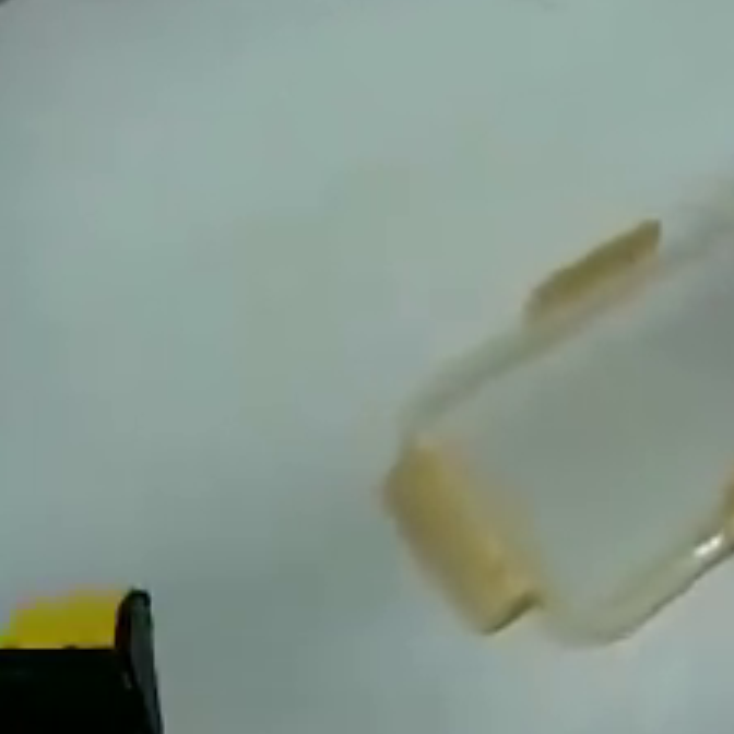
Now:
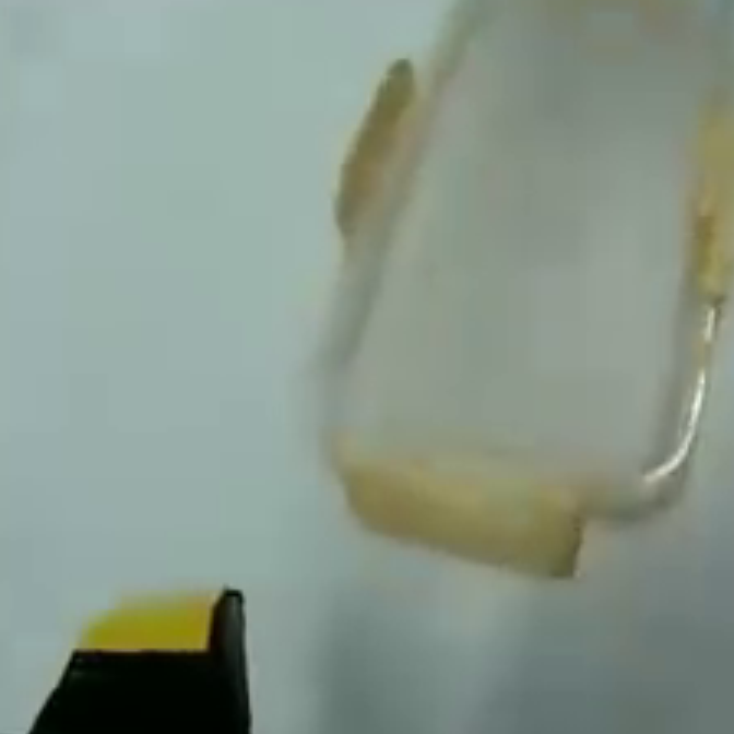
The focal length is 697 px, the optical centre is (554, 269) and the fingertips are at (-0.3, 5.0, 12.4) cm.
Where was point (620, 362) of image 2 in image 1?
[633, 527]
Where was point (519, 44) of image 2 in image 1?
out of view
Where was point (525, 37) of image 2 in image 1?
out of view
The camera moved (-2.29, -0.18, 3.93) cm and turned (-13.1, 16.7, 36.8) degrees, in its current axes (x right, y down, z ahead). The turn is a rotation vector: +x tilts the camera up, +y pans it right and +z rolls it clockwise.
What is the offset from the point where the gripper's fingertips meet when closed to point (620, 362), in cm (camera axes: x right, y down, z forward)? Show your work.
In image 1: (633, 527)
Lens distortion: too large to triangulate
Estimated depth ≈ 18.7 cm
Right of the camera = (x − centre x) × depth / focal length = (620 − 554) × 18.7 / 697 = 1.8 cm
Down from the camera = (y − centre y) × depth / focal length = (362 − 269) × 18.7 / 697 = 2.5 cm
Offset = (right, down, depth) − fingertips = (1.8, 2.5, 18.7) − (-0.3, 5.0, 12.4) = (2.1, -2.5, 6.3) cm
Between the fingers? no
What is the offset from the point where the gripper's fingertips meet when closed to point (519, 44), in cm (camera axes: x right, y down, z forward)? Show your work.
In image 1: out of view, so can't triangulate
Estimated depth ≈ 24.5 cm
Right of the camera ≈ -1.3 cm
Down from the camera ≈ -8.2 cm
Offset = (right, down, depth) − fingertips = (-1.3, -8.2, 24.5) − (-0.3, 5.0, 12.4) = (-1.0, -13.2, 12.1) cm
Between the fingers? no
